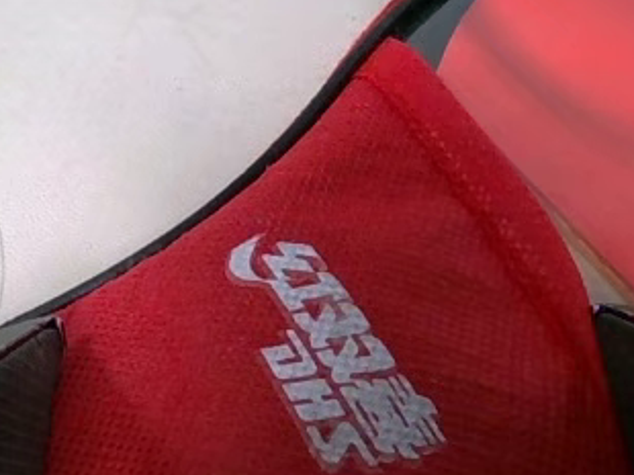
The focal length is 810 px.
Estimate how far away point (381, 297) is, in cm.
10.4
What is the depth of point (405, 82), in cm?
11.7
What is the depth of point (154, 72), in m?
0.163
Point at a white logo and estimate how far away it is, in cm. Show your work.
Position in the image: (336, 375)
Opposite edges: (276, 243), (389, 461)
Size in the image = √((389 - 276)² + (461 - 243)²) = 246 px
Actual size ≈ 3.2 cm
Distance = focal length · actual size / size in the image = 810 · 3.2 / 246 = 10.5 cm
